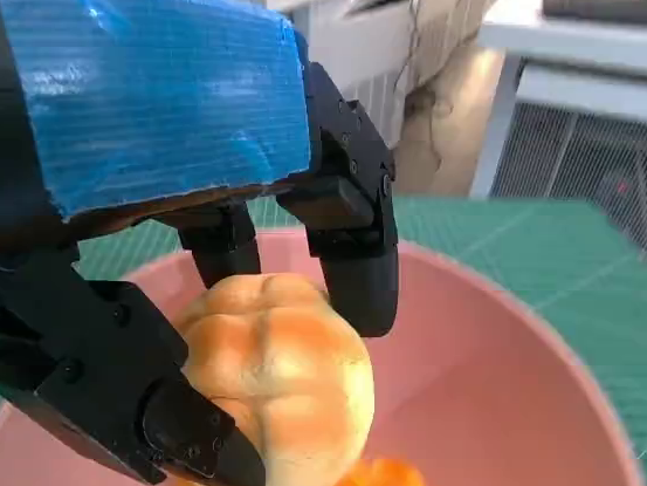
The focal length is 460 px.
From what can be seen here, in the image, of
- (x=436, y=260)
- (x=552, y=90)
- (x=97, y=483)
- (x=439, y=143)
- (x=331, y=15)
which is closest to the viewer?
(x=97, y=483)

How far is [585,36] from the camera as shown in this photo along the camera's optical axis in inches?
31.49

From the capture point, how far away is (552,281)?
0.345 meters

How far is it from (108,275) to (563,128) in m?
1.186

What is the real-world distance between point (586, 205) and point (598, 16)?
60.3 centimetres

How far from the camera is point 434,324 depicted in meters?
0.216

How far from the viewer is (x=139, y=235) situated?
0.370 metres

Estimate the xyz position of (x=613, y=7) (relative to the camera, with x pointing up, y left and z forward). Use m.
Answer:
(0.426, -0.526, 0.850)

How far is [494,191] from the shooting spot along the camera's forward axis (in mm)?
1331

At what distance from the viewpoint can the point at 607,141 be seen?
1167mm

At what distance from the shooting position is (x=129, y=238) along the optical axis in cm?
36.7

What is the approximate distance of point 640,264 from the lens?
36.7 cm

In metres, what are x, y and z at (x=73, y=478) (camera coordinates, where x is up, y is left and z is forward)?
(-0.083, 0.088, 0.156)

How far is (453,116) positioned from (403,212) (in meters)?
2.054

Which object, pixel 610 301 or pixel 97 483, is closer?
pixel 97 483

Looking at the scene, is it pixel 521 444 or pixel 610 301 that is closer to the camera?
pixel 521 444

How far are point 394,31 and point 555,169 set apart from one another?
0.775 m

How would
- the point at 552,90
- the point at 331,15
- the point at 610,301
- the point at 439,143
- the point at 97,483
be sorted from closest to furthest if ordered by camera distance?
the point at 97,483 < the point at 610,301 < the point at 552,90 < the point at 331,15 < the point at 439,143

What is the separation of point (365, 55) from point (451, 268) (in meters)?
1.484

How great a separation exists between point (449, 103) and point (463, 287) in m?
2.418

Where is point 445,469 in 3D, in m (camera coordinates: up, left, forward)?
(-0.101, -0.054, 0.202)

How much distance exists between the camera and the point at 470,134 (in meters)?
2.138

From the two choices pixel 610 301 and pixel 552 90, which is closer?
pixel 610 301
